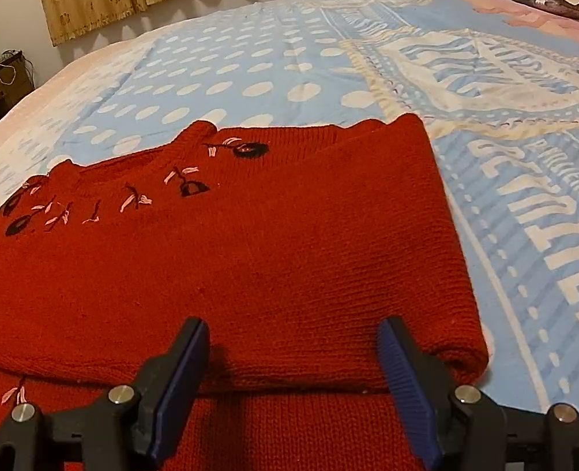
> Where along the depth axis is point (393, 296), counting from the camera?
The depth is 12.3 cm.
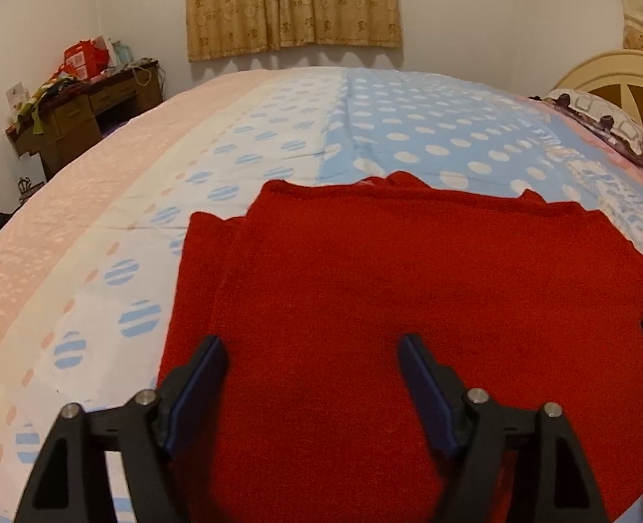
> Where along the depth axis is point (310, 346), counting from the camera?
The depth is 10.9 cm.
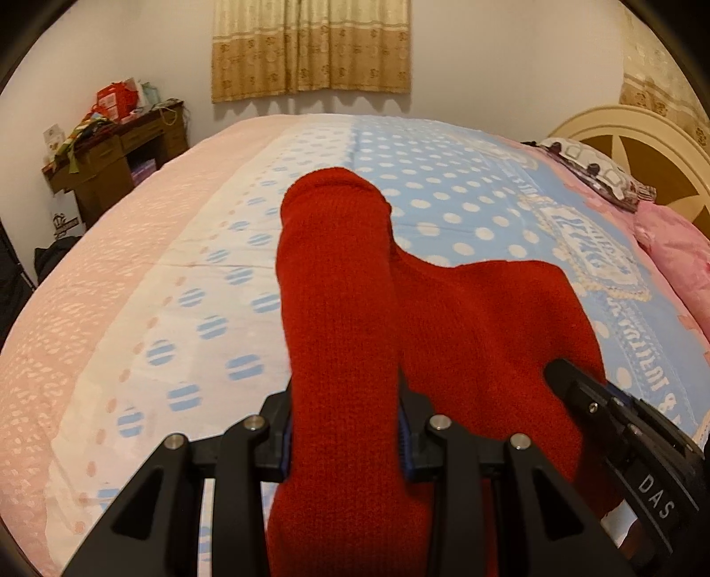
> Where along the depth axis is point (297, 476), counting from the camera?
The depth is 6.8 cm.
